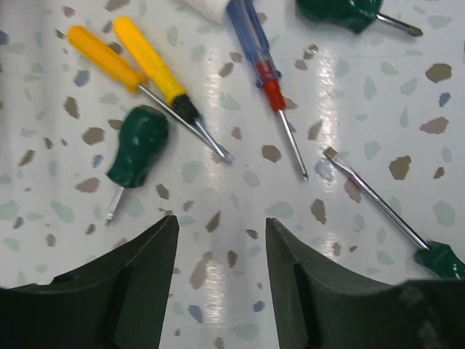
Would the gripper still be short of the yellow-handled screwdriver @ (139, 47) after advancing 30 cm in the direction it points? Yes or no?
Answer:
no
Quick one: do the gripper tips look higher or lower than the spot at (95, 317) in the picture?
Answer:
higher
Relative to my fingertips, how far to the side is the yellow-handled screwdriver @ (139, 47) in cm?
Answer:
left 6.4
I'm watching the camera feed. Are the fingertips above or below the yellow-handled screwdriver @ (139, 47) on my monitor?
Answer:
below
